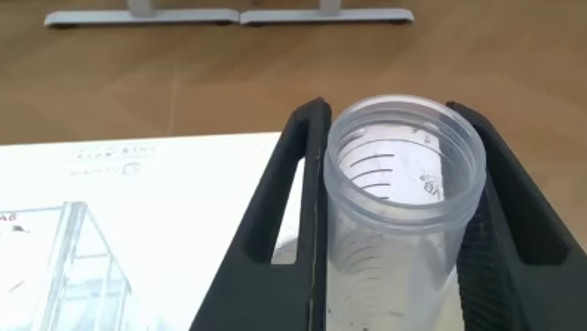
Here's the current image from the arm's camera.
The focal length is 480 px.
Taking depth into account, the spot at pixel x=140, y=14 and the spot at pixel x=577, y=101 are 4.6 feet apart.
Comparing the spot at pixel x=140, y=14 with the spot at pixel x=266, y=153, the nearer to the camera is the spot at pixel x=266, y=153.
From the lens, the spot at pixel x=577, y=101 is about 4.5 feet away.
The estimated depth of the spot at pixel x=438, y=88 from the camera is 4.6 feet.
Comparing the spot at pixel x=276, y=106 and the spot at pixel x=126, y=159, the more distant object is the spot at pixel x=276, y=106.
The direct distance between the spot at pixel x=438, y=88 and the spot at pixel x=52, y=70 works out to 3.7 feet.
